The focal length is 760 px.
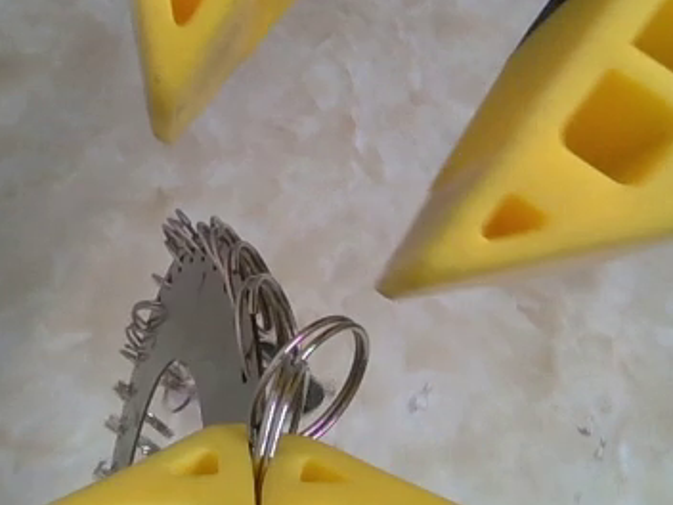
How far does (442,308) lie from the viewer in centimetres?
35.9

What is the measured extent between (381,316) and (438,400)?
0.148ft

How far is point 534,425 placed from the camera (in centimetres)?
33.3

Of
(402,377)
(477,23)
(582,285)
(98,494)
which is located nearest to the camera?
(98,494)

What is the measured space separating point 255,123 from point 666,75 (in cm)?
33.8

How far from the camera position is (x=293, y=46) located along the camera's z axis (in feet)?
1.484

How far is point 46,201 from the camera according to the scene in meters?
0.349

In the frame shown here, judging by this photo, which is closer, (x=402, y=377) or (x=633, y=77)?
(x=633, y=77)

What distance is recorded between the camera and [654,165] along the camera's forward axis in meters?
0.085

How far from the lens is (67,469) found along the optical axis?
27.9 centimetres

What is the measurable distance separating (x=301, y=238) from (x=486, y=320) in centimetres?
9.4

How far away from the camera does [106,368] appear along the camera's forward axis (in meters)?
0.306

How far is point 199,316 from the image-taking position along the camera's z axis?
129 millimetres

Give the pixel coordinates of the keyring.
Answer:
[182, 326]

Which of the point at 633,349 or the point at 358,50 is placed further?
the point at 358,50

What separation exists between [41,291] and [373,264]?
0.154m

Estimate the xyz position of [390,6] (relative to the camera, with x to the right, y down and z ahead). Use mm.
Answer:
(36, -163, 496)

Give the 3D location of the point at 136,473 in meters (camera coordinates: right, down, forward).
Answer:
(-0.021, 0.023, 0.079)
